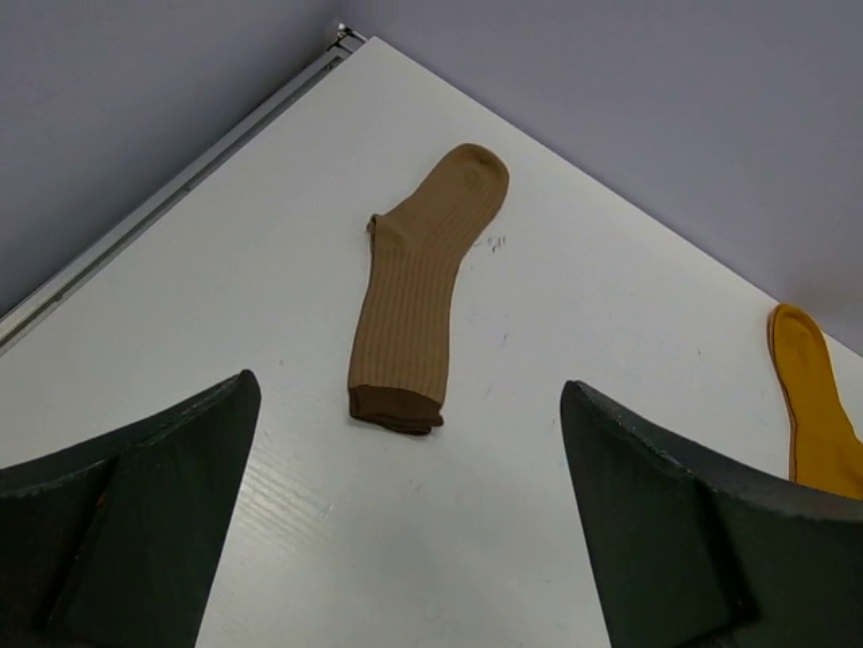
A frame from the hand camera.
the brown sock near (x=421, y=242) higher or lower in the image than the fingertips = higher
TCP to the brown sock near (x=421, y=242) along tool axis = 288 millimetres
